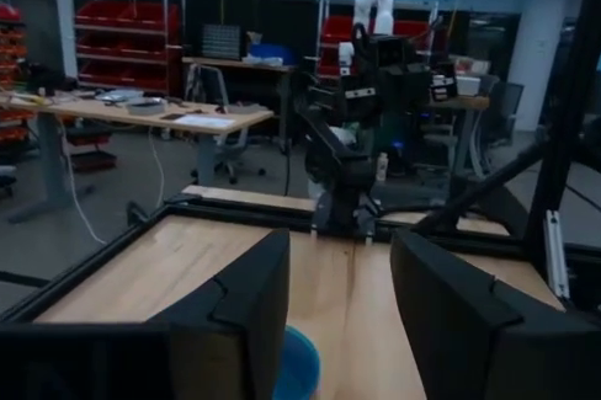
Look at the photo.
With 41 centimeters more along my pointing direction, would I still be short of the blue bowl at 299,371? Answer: no
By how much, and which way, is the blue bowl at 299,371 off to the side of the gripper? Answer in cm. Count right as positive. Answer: -2.3
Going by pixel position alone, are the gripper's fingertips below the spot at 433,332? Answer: no
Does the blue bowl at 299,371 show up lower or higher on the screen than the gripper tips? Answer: lower
